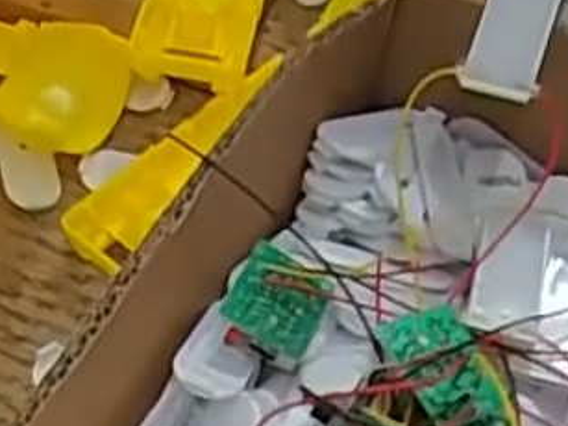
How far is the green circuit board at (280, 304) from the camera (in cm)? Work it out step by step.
Endpoints: (232, 275), (316, 333)
Real size ≈ 2.9 cm
Size in the image = √((316 - 232)² + (333 - 275)²) = 102 px
Focal length ≈ 1150 px
Distance = focal length × real size / size in the image = 1150 × 2.9 / 102 = 32.7 cm
